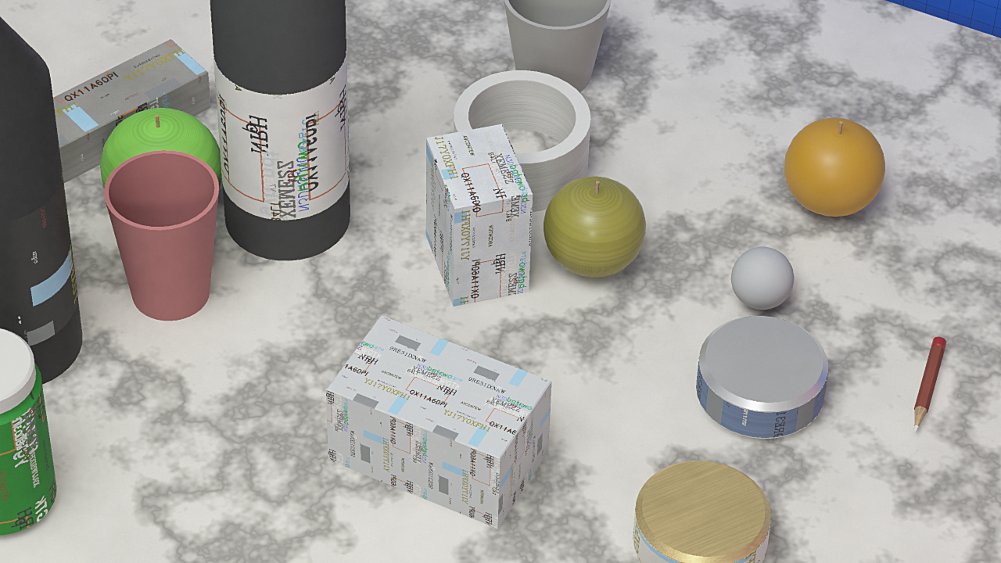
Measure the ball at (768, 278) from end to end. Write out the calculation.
Real size ≈ 4.2 cm
Edge pixels: (731, 278), (794, 278)
Apparent size = 794 - 731 = 63 px
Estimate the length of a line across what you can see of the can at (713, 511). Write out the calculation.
Real size ≈ 8.4 cm
Edge pixels: (635, 511), (769, 511)
Apparent size = 769 - 635 = 134 px
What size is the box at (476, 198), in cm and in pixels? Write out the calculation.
Real size ≈ 11.7 cm
Edge pixels: (464, 131), (494, 298)
Apparent size = sqrt((494 - 464)^2 + (298 - 131)^2) = 170 px
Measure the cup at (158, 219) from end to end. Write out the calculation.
Real size ≈ 11.4 cm
Edge pixels: (150, 316), (165, 150)
Apparent size = sqrt((165 - 150)^2 + (316 - 150)^2) = 167 px
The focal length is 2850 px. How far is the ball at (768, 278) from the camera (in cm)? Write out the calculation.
Depth = focal length * real size / apparent size = 2850 * 4.2 / 63 = 190.0 cm
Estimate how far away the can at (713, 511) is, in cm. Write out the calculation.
Depth = focal length * real size / apparent size = 2850 * 8.4 / 134 = 178.7 cm
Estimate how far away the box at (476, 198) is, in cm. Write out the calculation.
Depth = focal length * real size / apparent size = 2850 * 11.7 / 170 = 196.1 cm
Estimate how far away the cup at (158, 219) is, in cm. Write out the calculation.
Depth = focal length * real size / apparent size = 2850 * 11.4 / 167 = 194.6 cm
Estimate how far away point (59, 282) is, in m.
1.837
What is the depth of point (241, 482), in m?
1.829
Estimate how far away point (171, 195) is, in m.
1.920
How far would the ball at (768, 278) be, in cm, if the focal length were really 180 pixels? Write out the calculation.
Depth = focal length * real size / apparent size = 180 * 4.2 / 63 = 12.0 cm
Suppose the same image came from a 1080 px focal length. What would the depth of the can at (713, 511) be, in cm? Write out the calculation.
Depth = focal length * real size / apparent size = 1080 * 8.4 / 134 = 67.7 cm
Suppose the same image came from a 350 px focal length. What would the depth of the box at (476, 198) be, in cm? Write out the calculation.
Depth = focal length * real size / apparent size = 350 * 11.7 / 170 = 24.1 cm
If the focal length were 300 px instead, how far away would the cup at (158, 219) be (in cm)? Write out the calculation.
Depth = focal length * real size / apparent size = 300 * 11.4 / 167 = 20.5 cm
